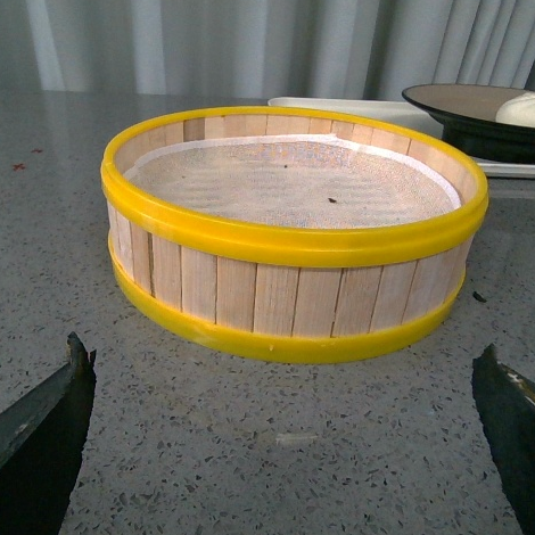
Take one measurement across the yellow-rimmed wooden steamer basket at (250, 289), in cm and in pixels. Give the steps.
Real span ≈ 17.6 cm
Edges: (111, 225), (469, 245)
Span in pixels = √((469 - 111)² + (245 - 225)²) = 359 px
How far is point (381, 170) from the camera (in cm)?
33.6
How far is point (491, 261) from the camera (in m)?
0.303
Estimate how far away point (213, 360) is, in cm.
21.1
